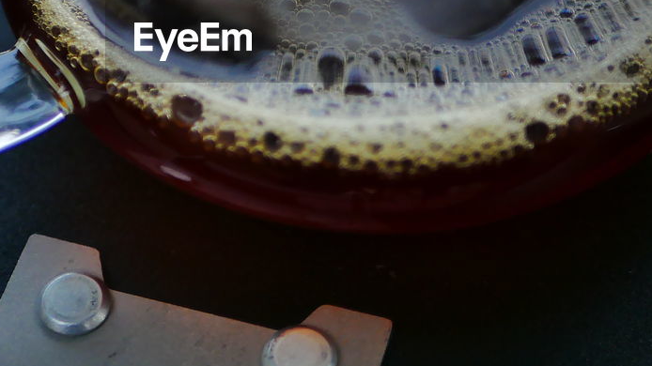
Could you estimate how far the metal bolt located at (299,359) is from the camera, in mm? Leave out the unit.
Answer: 232
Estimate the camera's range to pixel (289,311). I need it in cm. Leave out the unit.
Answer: 23.9
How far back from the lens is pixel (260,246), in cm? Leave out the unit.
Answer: 24.4
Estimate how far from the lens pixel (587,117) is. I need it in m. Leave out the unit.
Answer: 0.220
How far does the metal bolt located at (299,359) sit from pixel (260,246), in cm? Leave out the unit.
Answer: 1.9
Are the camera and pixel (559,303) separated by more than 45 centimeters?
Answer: no
